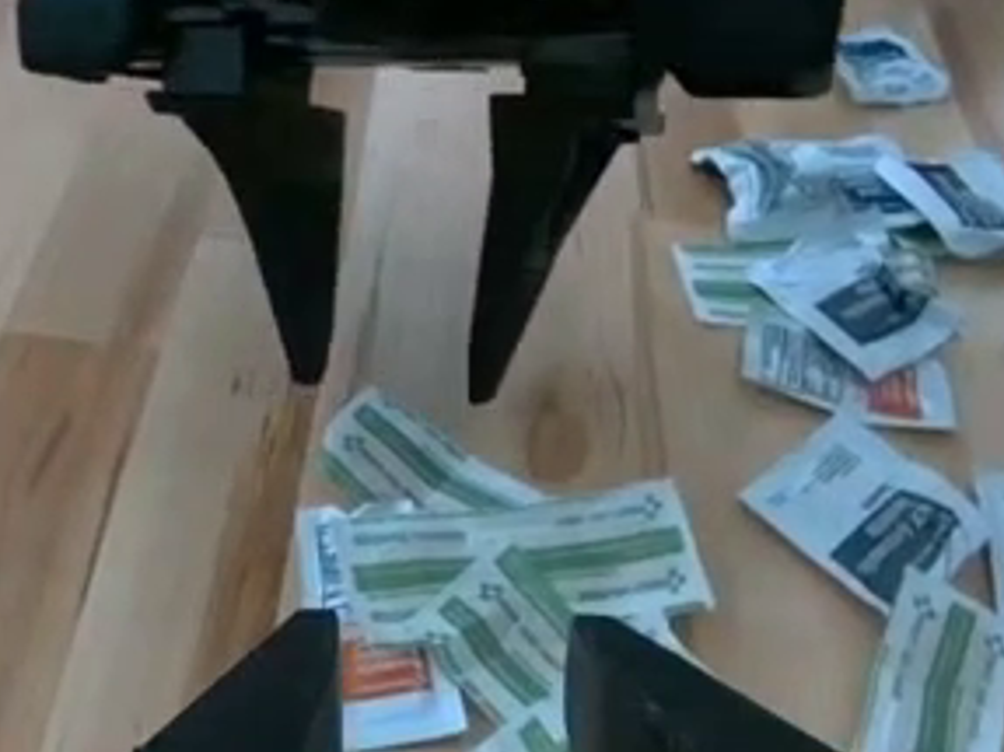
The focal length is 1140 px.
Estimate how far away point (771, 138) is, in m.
0.40
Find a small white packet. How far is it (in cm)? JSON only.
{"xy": [858, 505], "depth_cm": 29.7}
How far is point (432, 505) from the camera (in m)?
0.28
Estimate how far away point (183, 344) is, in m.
0.31
